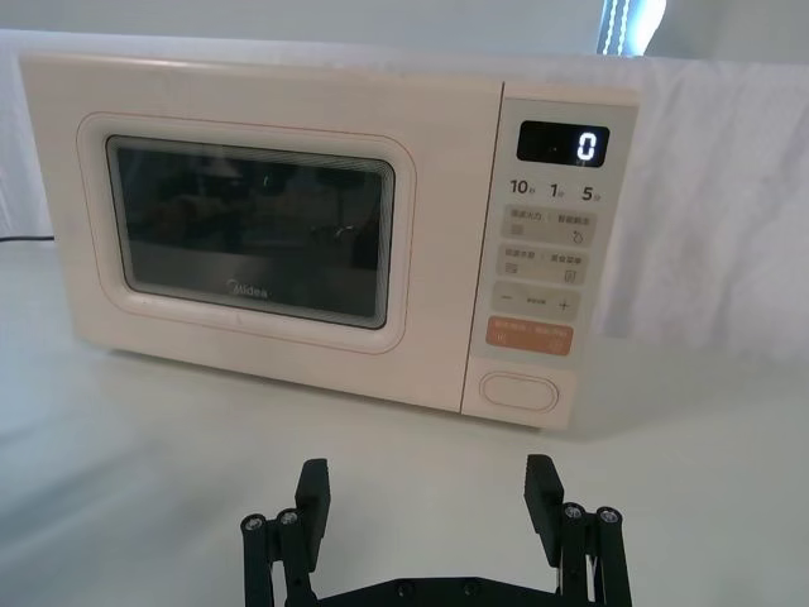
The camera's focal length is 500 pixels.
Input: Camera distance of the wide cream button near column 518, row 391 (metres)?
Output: 0.369 metres
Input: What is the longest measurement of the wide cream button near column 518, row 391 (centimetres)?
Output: 5.9 centimetres
